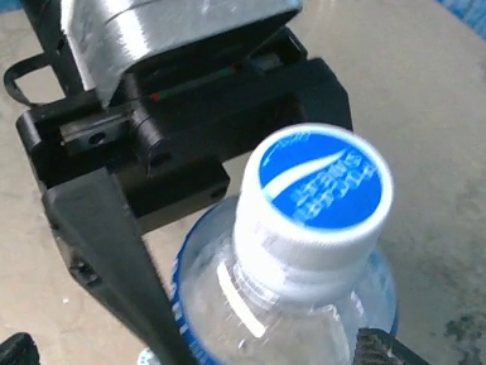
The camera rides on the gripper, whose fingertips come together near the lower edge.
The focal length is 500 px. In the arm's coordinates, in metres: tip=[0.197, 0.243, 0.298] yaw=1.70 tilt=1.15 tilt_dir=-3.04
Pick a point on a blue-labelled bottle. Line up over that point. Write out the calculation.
Blue-labelled bottle: at (280, 275)
Going straight down, the gripper lands: below the picture
Gap right in the picture ≈ 0.017 m
Gap up in the picture ≈ 0.015 m
Picture right, in the arm's axes = (cos(yaw), sin(yaw)) = (cos(1.70), sin(1.70)) = (-0.129, 0.992)
Picture up, in the arm's axes = (-sin(yaw), cos(yaw)) = (-0.992, -0.129)
Move = gap right × picture right + gap up × picture up = 0.017 × (-0.129, 0.992) + 0.015 × (-0.992, -0.129) = (-0.017, 0.015) m
Goal = tip + move = (0.197, 0.243) + (-0.017, 0.015) = (0.180, 0.258) m
Length of the move = √((-0.017)² + 0.015²) = 0.023 m
Already lined up (within 0.02 m)? 0.023 ≥ 0.02, so no
